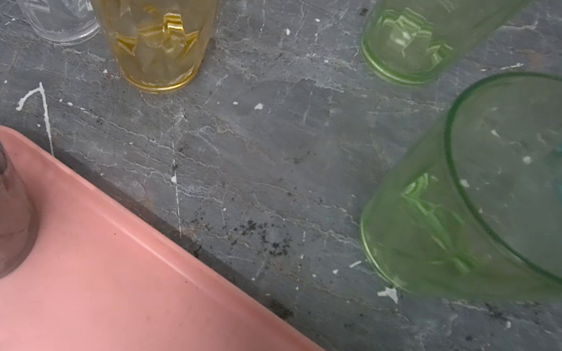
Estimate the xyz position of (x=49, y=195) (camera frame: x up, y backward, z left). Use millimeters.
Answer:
(-11, -185, 137)

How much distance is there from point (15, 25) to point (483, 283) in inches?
12.39

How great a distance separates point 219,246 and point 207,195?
30 millimetres

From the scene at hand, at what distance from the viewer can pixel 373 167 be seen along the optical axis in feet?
0.848

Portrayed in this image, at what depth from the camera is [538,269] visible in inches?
5.70

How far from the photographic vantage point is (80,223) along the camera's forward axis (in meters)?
0.185

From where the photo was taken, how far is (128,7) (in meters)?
0.163

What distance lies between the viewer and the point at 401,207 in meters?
0.185

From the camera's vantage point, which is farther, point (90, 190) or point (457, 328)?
point (457, 328)

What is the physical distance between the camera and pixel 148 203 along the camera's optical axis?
20.6 centimetres

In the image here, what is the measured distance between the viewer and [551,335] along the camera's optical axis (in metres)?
0.244

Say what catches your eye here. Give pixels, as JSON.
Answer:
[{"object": "short green glass", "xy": [533, 198]}]

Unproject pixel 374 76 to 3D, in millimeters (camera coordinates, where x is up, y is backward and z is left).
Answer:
(66, -290, -62)

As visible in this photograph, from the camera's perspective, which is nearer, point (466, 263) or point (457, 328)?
point (466, 263)

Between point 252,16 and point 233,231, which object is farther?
point 252,16

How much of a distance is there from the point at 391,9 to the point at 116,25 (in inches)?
6.83

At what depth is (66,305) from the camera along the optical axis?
168 mm

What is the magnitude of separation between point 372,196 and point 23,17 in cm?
27.8
